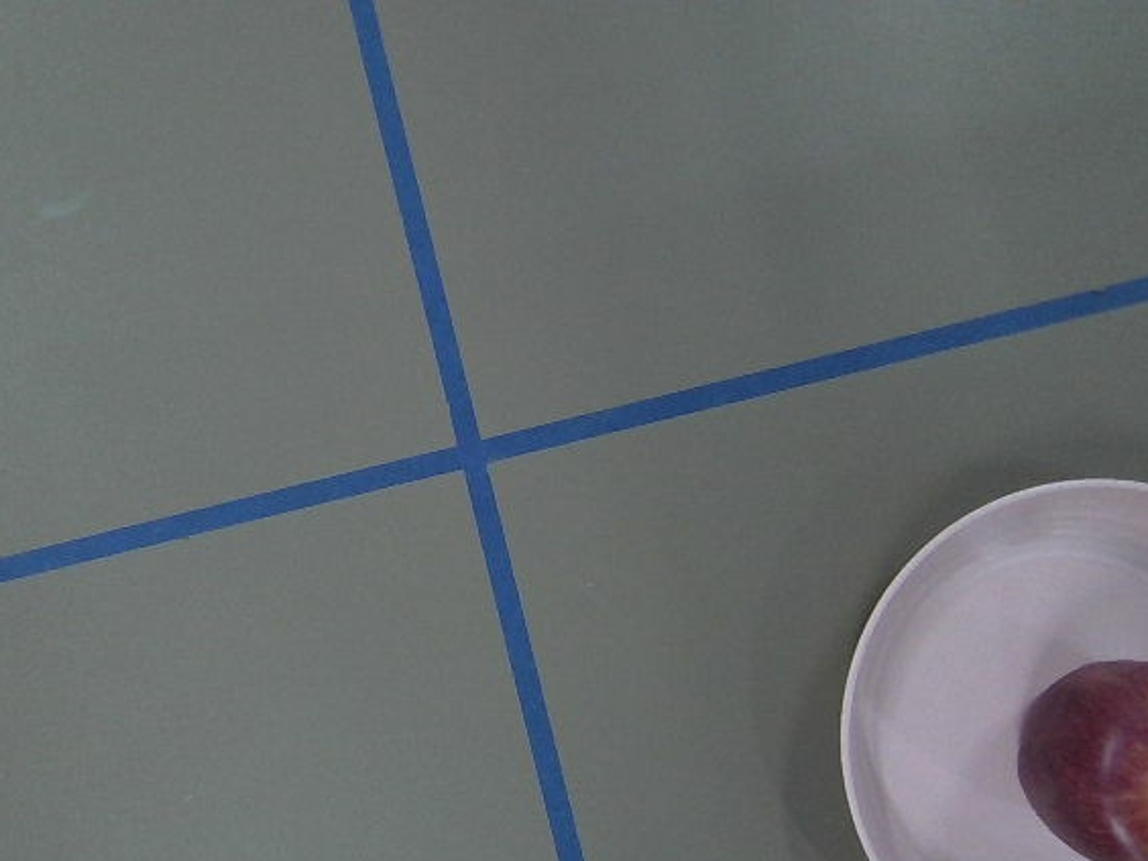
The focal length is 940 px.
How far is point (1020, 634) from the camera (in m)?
0.38
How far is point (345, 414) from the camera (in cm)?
39.4
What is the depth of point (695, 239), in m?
0.40
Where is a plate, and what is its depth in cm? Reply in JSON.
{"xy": [1041, 585], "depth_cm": 38.0}
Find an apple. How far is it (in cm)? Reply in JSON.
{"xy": [1092, 754], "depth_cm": 32.3}
